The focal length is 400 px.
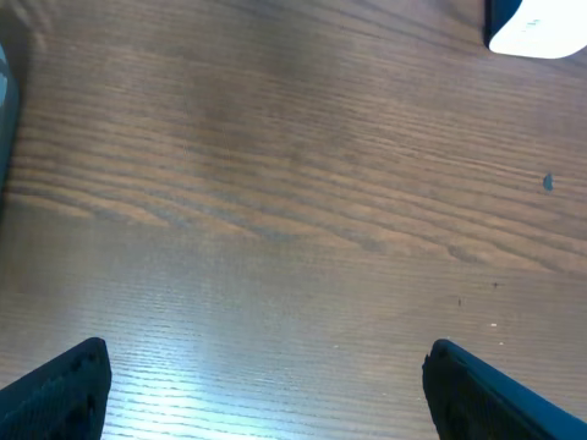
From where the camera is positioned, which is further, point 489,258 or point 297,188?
point 489,258

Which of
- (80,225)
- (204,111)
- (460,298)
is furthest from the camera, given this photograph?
(460,298)

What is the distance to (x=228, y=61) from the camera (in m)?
0.335

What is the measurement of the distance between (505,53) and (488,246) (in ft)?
0.598

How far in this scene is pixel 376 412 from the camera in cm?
33.8

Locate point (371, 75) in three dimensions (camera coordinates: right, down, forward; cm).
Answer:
(6.8, -12.9, 35.9)

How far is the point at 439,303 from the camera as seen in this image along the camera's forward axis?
0.356 meters

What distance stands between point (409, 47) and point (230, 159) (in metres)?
0.194

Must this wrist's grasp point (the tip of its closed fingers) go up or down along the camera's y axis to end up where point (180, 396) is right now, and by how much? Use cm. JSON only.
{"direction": "down", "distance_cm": 10.6}

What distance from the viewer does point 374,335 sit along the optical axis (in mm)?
343

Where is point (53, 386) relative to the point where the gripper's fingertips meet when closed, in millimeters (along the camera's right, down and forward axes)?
(-37, -3, -24)

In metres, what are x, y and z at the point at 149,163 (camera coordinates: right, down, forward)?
(-0.117, -0.046, 0.316)

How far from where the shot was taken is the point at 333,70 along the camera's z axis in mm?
353

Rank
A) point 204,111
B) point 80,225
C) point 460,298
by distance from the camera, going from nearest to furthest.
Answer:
point 80,225
point 204,111
point 460,298

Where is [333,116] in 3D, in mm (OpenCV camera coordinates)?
(34, -90, 350)

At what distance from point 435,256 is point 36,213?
33.5 cm

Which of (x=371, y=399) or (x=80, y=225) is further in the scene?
(x=371, y=399)

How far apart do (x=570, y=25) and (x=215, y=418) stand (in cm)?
43.7

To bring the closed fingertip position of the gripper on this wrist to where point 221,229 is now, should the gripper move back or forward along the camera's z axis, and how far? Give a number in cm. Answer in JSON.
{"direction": "forward", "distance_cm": 22.9}

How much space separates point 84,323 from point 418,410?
0.286 m

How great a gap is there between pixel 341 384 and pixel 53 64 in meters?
0.354

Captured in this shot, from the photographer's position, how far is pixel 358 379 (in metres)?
0.337

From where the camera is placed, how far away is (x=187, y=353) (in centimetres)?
31.2

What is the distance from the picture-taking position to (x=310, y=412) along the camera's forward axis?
328 millimetres

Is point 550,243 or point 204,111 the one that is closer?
point 204,111

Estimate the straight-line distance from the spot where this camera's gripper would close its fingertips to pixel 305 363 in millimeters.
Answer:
250

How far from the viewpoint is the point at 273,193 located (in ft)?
1.097
